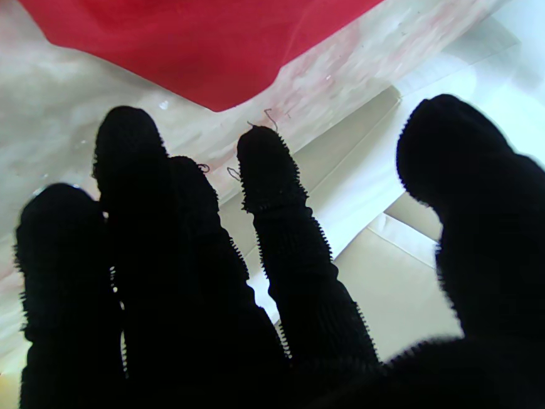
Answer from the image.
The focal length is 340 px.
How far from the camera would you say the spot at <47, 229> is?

Roughly 71 mm from the viewpoint.

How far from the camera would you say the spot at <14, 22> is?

Roughly 95 mm from the viewpoint.

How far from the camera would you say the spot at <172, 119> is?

Roughly 198 mm from the viewpoint.

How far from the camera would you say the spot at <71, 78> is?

Roughly 126 mm from the viewpoint.

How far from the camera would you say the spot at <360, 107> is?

Roughly 520 mm from the viewpoint.

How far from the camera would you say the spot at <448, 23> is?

Roughly 456 mm from the viewpoint.

